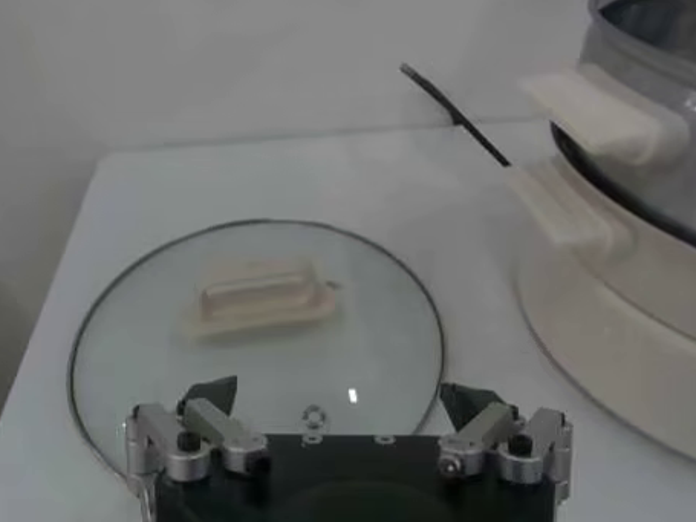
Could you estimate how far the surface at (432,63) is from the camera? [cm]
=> 60.2 cm
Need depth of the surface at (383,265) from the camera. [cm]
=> 43.9 cm
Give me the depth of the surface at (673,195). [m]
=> 0.254 m
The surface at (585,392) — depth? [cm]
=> 35.2 cm
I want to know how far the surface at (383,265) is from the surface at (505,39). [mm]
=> 345 mm
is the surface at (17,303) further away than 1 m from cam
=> no
